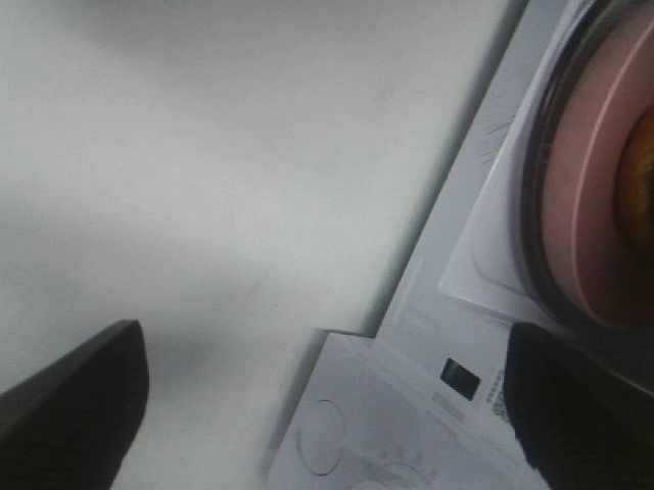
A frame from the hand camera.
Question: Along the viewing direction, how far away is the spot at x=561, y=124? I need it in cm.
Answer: Around 26.4 cm

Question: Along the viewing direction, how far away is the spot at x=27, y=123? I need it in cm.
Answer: Around 20.6 cm

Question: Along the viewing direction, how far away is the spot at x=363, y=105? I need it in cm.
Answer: Around 28.5 cm

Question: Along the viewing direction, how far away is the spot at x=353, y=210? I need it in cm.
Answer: Around 30.0 cm

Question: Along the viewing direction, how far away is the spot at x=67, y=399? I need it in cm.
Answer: Around 8.4 cm

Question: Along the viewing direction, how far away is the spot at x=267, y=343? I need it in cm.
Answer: Around 29.4 cm

